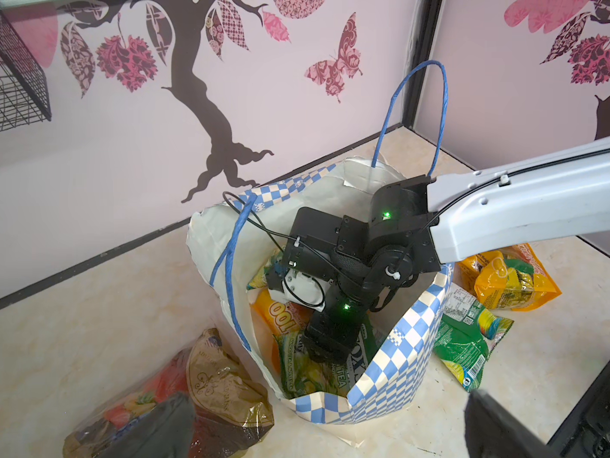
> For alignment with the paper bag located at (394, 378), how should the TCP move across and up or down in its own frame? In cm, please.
right by 5.9 cm, down by 11.0 cm
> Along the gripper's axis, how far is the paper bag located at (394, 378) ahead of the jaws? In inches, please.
4.1 in
